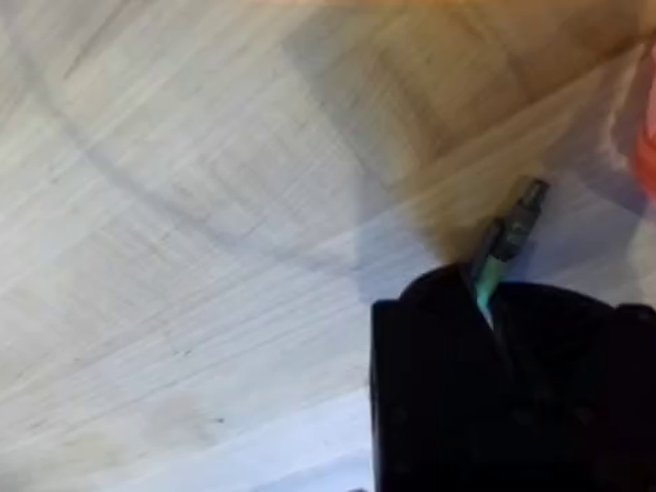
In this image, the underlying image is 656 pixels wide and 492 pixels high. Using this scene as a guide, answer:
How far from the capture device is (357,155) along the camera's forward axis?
17.7 centimetres

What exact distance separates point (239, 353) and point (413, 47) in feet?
0.525

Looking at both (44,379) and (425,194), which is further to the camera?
(44,379)

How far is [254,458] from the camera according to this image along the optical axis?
0.295 meters

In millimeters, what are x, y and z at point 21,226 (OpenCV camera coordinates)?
(-124, -8, 212)

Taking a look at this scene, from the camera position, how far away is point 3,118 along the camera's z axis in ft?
0.604

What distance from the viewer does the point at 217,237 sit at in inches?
8.05

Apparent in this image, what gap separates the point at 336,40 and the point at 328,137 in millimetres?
32

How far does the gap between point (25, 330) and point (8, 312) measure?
12 mm

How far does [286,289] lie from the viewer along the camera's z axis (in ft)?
0.711

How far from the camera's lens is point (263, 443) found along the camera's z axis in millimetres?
286

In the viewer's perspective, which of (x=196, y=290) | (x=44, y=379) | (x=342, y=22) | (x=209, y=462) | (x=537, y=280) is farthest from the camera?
(x=209, y=462)

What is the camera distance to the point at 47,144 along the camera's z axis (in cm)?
18.8

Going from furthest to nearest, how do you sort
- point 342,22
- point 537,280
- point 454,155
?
point 537,280 > point 454,155 > point 342,22

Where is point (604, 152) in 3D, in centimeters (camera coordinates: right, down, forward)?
(9.5, -3.2, 16.5)

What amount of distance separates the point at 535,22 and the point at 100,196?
165 millimetres

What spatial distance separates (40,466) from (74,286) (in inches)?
6.50

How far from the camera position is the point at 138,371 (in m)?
0.259

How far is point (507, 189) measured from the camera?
0.582ft

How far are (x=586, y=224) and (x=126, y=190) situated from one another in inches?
6.91

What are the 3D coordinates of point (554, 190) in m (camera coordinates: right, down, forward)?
(0.082, -0.020, 0.176)

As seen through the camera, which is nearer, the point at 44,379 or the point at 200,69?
the point at 200,69

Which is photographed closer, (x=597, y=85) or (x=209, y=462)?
(x=597, y=85)
